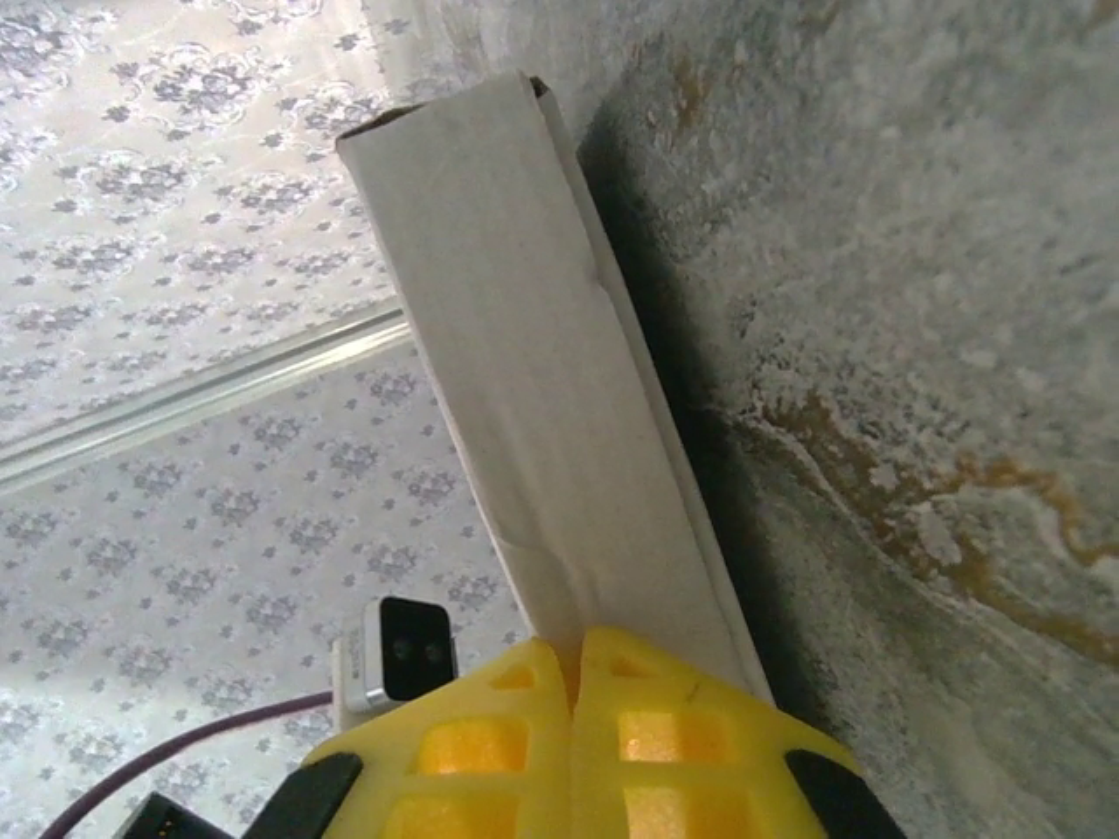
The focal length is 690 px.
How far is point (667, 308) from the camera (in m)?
0.103
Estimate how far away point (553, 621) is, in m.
0.093
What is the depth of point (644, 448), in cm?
9.1
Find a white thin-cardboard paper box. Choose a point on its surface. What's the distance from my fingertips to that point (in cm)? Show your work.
Where the fingertips would meet: at (569, 678), depth ≈ 9.3 cm
White thin-cardboard paper box: at (467, 179), depth ≈ 8.6 cm
Ahead = object depth - fingertip depth = 8.6 - 9.3 = -0.7 cm
Right of the fingertips ≈ -1.3 cm
Down from the fingertips ≈ -6.6 cm
Distance = √(ahead² + right² + down²) = √((-0.7)² + (-1.3)² + (-6.6)²) = 6.8 cm
